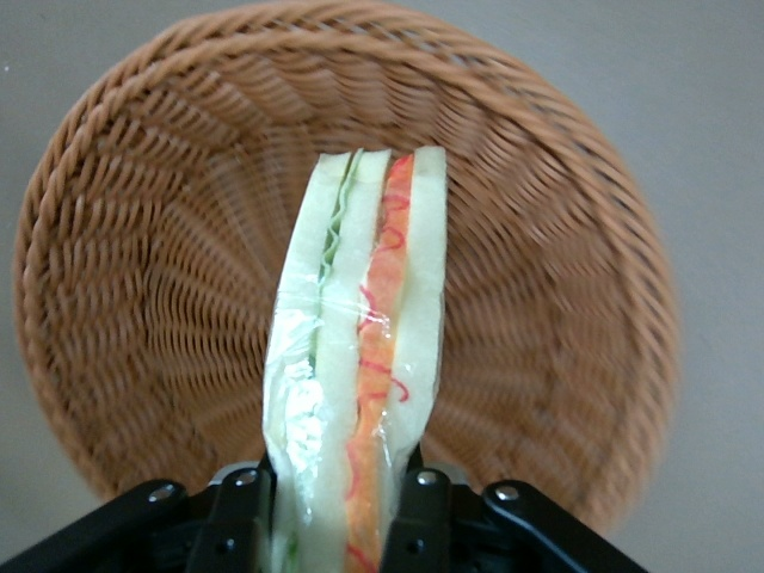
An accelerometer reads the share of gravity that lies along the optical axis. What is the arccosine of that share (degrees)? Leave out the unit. 18
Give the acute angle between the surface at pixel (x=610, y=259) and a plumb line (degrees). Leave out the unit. 29
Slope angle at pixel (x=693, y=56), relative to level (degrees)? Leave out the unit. 0
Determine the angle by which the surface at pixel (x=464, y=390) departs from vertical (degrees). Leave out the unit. 88
